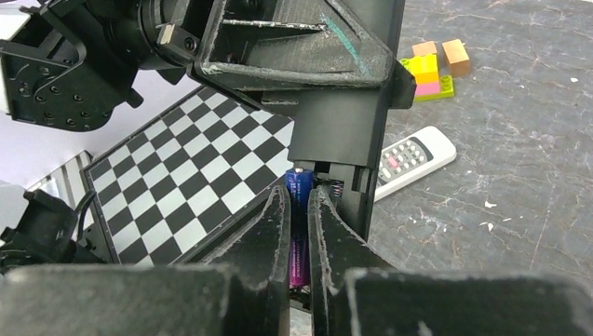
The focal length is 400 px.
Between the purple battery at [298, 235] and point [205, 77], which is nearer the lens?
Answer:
purple battery at [298, 235]
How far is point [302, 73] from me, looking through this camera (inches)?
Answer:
6.1
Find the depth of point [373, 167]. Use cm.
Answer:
14.6
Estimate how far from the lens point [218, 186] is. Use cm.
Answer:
52.7
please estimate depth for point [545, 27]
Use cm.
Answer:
53.0
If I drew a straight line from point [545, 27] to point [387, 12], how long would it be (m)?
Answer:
0.503
